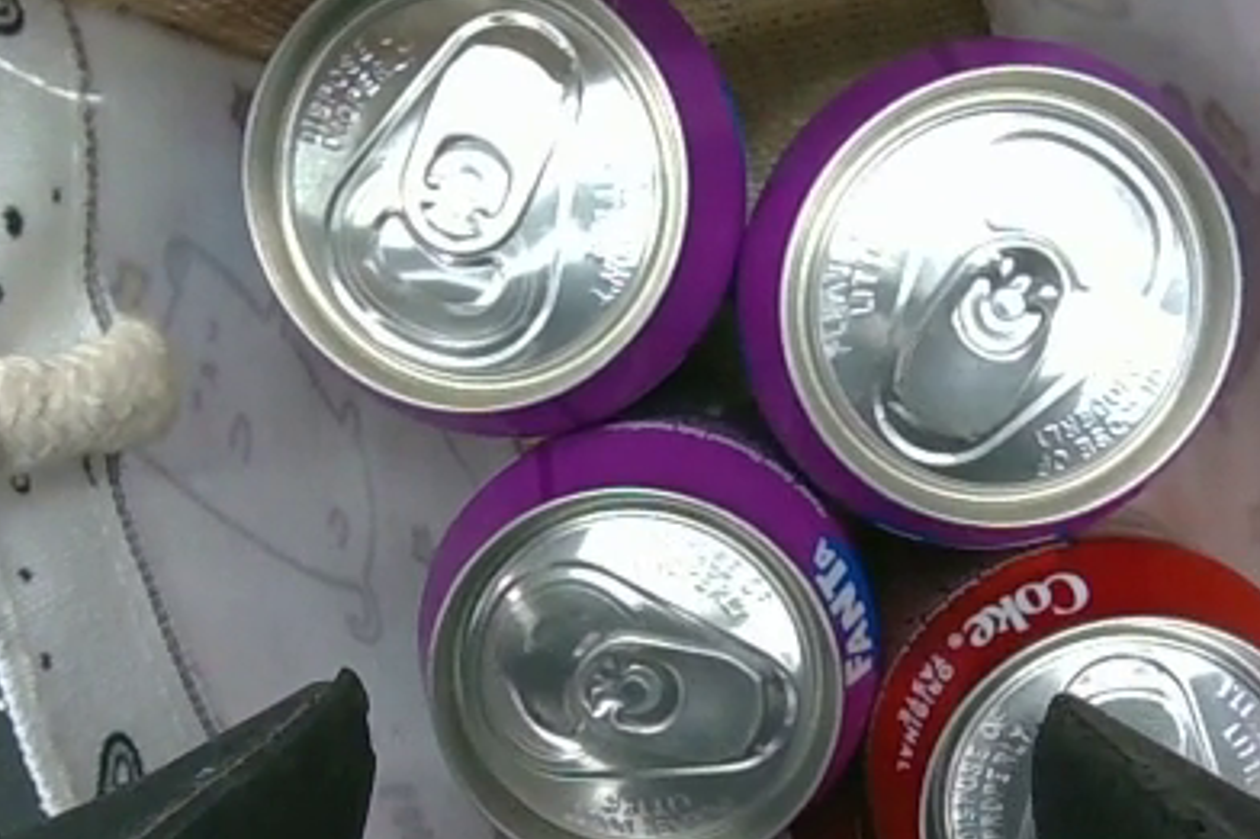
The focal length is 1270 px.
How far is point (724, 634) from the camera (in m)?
0.159
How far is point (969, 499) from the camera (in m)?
0.155
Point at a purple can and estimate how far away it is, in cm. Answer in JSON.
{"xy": [994, 252], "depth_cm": 14.6}
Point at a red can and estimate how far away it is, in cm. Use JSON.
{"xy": [1129, 622], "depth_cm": 15.7}
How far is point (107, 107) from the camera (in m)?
0.133
